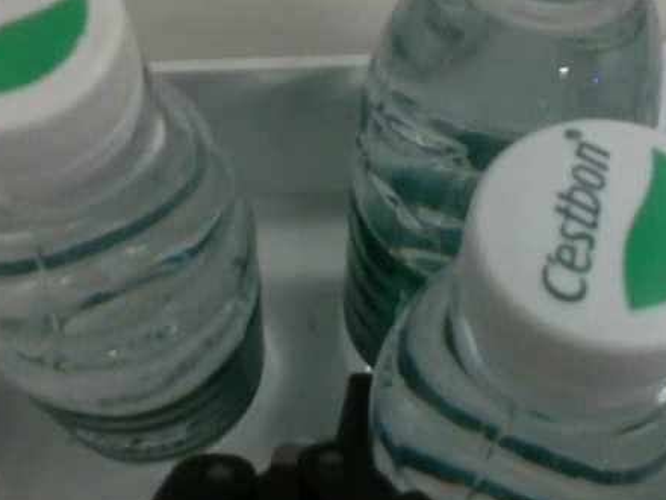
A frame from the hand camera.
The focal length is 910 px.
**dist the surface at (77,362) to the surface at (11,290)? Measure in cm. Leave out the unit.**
2.7

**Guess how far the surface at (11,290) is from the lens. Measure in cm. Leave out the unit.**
15.6

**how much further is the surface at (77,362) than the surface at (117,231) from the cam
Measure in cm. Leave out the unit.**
2.8

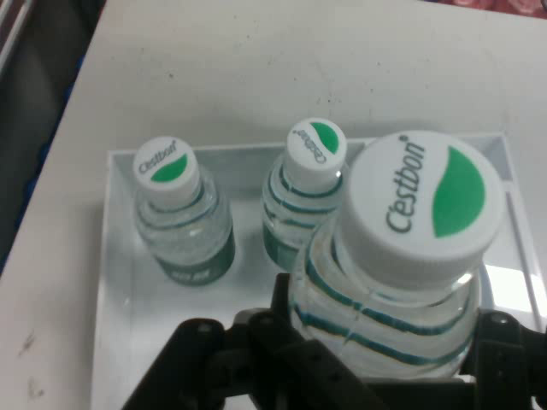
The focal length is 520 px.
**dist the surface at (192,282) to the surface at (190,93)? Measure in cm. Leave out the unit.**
20.5

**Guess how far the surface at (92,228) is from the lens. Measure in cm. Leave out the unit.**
45.6

